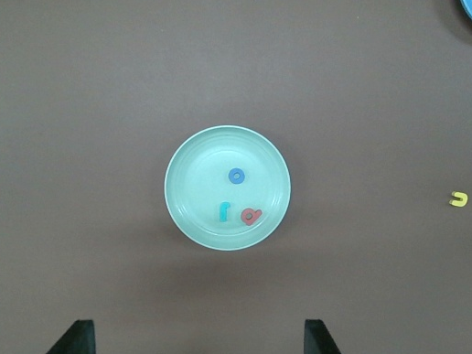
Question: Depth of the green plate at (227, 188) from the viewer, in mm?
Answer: 575 mm.

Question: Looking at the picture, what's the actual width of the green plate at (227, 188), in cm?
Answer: I'd say 19.6 cm.

